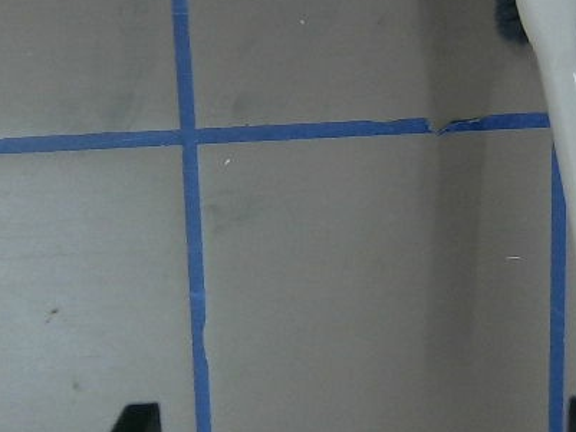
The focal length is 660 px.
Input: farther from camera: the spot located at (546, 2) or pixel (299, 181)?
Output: pixel (299, 181)
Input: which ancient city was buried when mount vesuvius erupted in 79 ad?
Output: pompeii was buried by the eruption, along with nearby herculaneum.
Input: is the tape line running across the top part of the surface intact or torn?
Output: torn near the right
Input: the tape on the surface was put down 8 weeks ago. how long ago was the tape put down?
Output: it was put down 8 weeks ago.
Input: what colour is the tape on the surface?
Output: the tape is blue.
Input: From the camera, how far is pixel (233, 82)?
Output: 416 millimeters
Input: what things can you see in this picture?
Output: there's a greyish surface with strips of tape in a grid, a smooth white curved object on the right, and some dark bits at the edges.
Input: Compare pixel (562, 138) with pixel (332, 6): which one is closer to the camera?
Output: pixel (562, 138)
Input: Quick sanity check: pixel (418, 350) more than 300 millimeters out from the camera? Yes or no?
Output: yes
